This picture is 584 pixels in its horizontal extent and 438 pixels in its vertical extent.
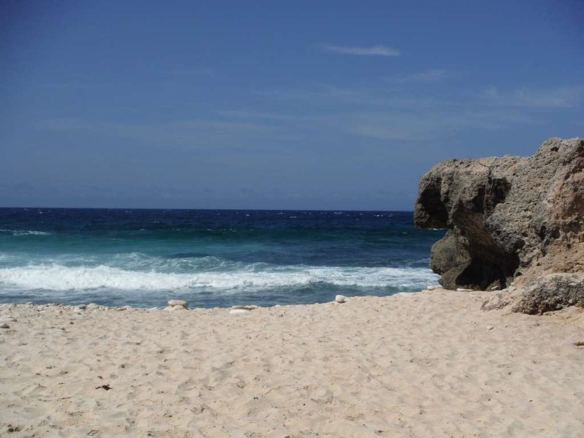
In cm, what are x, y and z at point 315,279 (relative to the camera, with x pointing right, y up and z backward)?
(70, -182, -1434)

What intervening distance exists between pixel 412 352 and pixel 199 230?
29.6 metres

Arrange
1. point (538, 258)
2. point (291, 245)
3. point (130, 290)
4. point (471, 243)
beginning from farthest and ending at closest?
point (291, 245)
point (130, 290)
point (471, 243)
point (538, 258)

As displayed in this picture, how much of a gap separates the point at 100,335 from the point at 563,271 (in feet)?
21.0

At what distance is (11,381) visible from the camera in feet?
13.7

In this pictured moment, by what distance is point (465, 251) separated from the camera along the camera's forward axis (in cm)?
991

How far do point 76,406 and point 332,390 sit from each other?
211cm

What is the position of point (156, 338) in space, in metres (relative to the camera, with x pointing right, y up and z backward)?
(-1.72, -1.51, -6.00)

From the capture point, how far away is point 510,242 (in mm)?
7605

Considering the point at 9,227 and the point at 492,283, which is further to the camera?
the point at 9,227

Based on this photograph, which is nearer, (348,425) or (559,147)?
(348,425)

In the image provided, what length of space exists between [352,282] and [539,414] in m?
10.1

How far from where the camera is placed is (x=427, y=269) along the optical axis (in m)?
17.2

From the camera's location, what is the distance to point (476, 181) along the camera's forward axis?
8258 millimetres

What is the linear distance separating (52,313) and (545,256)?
25.5 ft

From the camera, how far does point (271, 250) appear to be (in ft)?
74.9

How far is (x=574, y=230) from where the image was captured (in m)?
6.71

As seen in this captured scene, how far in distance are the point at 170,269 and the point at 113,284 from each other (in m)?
3.03

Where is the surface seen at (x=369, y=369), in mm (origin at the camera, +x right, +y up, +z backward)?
(783, -1511, -4766)

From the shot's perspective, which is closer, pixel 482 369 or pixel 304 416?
pixel 304 416

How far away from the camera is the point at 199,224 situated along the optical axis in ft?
140

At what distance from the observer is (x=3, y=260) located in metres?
17.8

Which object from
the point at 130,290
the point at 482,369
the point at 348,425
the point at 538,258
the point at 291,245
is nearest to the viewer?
the point at 348,425
